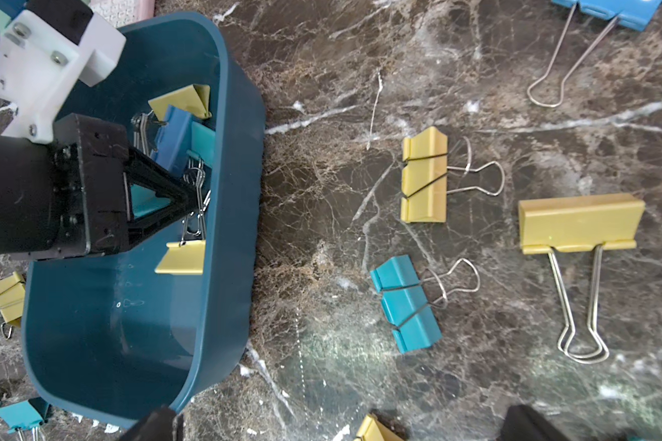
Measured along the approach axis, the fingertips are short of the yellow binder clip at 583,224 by 9.5 cm.
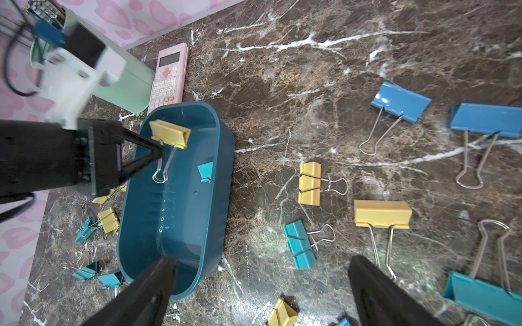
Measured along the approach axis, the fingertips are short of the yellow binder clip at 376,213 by 9.3 cm.
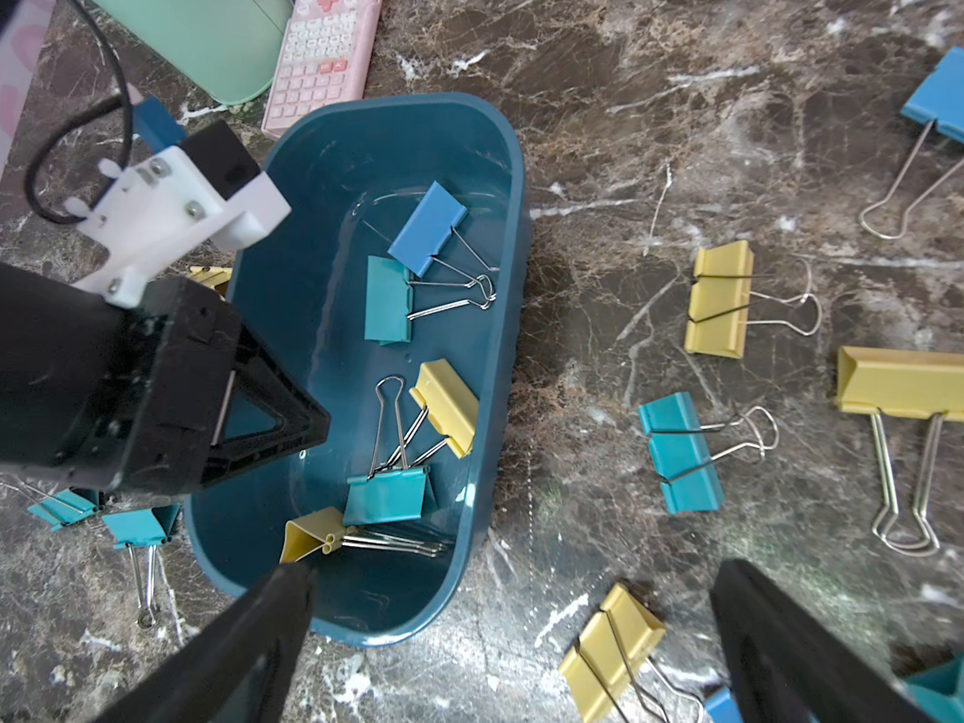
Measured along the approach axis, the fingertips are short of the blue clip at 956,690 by 2.8 cm.
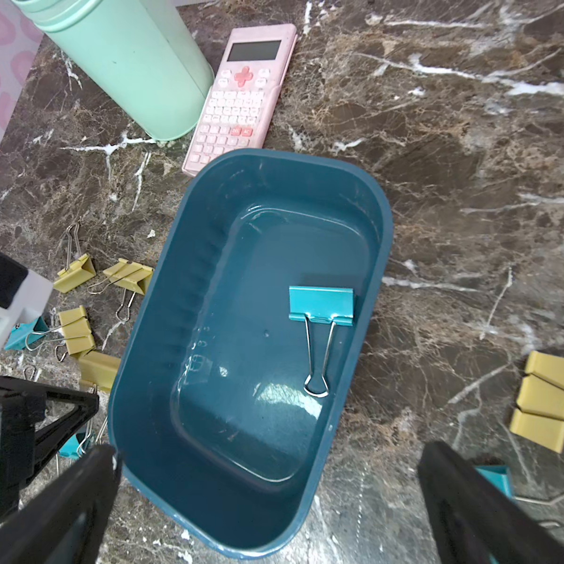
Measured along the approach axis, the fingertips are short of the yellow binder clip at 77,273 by 26.5 cm.
